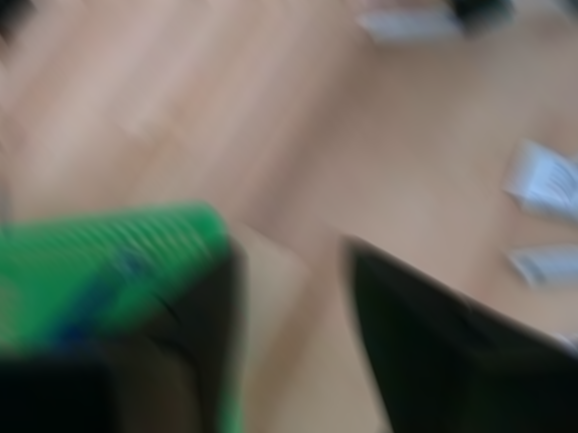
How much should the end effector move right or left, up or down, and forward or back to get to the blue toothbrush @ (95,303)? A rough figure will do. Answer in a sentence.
Go 10cm to the left, 9cm down and 12cm forward.

